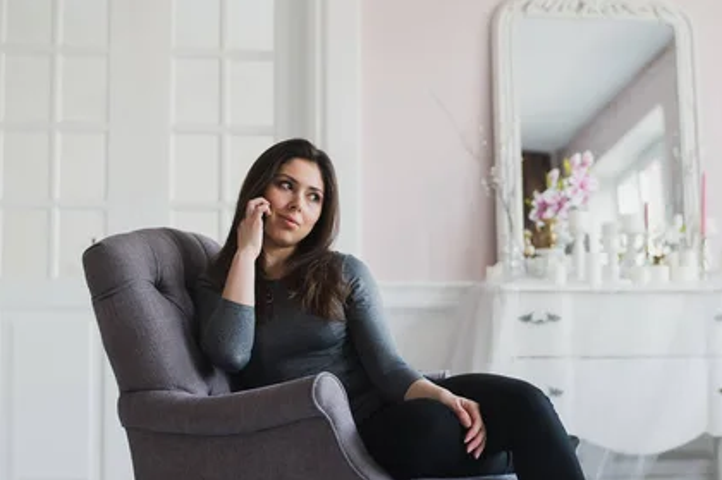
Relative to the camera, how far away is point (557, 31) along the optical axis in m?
3.96

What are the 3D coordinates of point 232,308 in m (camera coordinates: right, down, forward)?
(-0.25, 0.13, 2.29)

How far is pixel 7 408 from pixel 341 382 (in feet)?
6.19

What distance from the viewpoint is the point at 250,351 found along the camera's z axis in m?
2.33

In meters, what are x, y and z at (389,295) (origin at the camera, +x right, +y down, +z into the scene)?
(0.09, 0.18, 3.84)

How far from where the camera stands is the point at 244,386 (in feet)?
7.95

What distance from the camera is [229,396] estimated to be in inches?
82.4

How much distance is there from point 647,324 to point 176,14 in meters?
1.82

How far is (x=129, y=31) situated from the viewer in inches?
154

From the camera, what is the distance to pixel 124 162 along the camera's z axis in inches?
152

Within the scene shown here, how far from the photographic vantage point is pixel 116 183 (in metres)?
3.86

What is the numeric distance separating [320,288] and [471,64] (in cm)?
176

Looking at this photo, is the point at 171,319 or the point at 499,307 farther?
the point at 499,307

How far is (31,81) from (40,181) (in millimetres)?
330

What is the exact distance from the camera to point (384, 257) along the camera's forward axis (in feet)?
12.7

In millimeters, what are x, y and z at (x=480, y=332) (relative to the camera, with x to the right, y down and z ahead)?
(362, 281, 3573)

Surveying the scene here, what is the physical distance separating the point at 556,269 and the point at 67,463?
65.4 inches

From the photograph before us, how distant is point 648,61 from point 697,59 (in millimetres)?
169

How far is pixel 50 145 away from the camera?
3875 mm

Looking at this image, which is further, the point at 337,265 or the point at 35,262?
the point at 35,262
